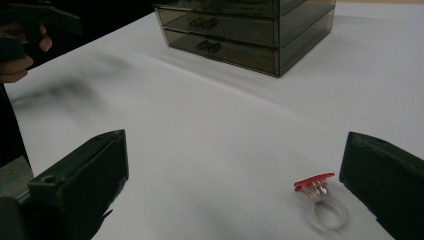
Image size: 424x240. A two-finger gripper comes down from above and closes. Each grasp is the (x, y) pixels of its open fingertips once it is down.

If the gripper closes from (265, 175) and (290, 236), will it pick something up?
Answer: No

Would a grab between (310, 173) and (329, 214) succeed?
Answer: Yes

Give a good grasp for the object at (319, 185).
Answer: [[307, 172], [324, 217]]

